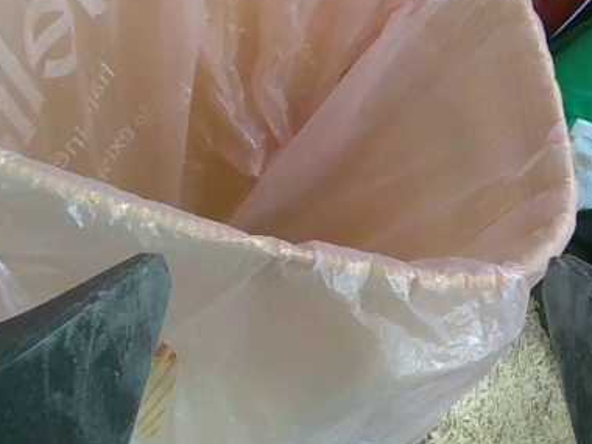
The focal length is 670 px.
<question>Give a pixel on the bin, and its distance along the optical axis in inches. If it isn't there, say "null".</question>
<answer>[218, 36], 14.8 inches</answer>
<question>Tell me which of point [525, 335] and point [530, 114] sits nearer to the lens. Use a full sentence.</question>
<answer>Between point [525, 335] and point [530, 114], the one closer to the camera is point [530, 114].</answer>
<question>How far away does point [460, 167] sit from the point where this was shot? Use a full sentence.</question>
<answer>The distance from the camera to point [460, 167] is 12.2 inches.</answer>
